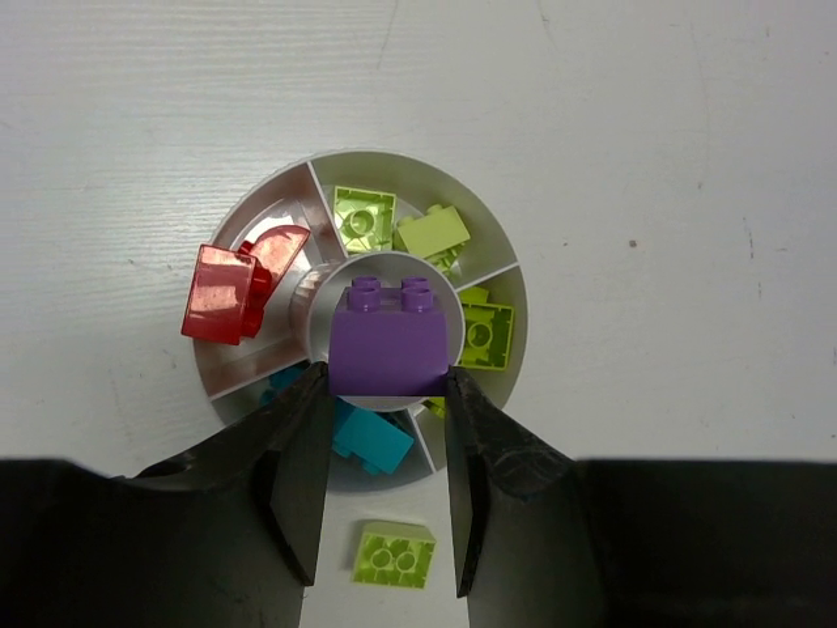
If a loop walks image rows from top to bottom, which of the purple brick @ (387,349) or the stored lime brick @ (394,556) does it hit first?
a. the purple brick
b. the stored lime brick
a
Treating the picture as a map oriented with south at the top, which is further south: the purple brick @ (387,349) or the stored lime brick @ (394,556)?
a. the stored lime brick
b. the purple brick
b
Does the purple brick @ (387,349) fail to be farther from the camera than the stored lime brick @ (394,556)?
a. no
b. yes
b
